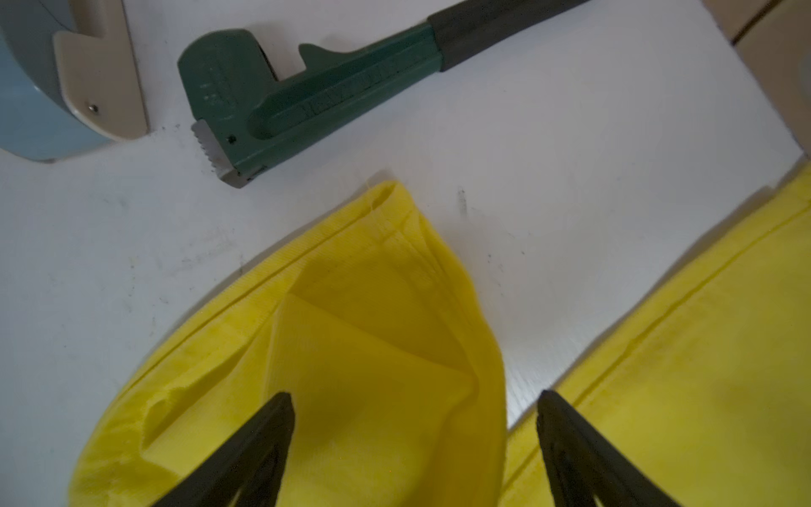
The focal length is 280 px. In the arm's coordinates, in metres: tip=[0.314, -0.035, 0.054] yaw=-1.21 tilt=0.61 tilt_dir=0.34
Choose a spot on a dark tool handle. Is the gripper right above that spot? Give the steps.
Dark tool handle: pixel (477, 23)
Where the gripper would land: (411, 372)
Gap right in the image ≈ 0.031 m
Gap up in the image ≈ 0.156 m
Image right, in the arm's axes = (cos(yaw), sin(yaw)) = (cos(-1.21), sin(-1.21)) = (0.353, -0.936)
Image up, in the arm's axes = (-sin(yaw), cos(yaw)) = (0.936, 0.353)
Move = gap right × image right + gap up × image up = 0.031 × (0.353, -0.936) + 0.156 × (0.936, 0.353) = (0.157, 0.026) m
Target = tip + move = (0.314, -0.035) + (0.157, 0.026) = (0.471, -0.009) m
Length of the move = √(0.157² + 0.026²) = 0.159 m
Lined up (within 0.02 m)? 0.159 ≥ 0.02, so no
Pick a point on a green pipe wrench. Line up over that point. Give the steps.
Green pipe wrench: pixel (260, 117)
Where the gripper would land: (411, 372)
Gap right in the image ≈ -0.069 m
Gap up in the image ≈ 0.108 m
Image right, in the arm's axes = (cos(yaw), sin(yaw)) = (cos(-1.21), sin(-1.21)) = (0.353, -0.936)
Image up, in the arm's axes = (-sin(yaw), cos(yaw)) = (0.936, 0.353)
Move = gap right × image right + gap up × image up = -0.069 × (0.353, -0.936) + 0.108 × (0.936, 0.353) = (0.077, 0.103) m
Target = tip + move = (0.314, -0.035) + (0.077, 0.103) = (0.391, 0.068) m
Length of the move = √(0.077² + 0.103²) = 0.129 m
Lined up before the move (within 0.02 m)? 0.129 ≥ 0.02, so no
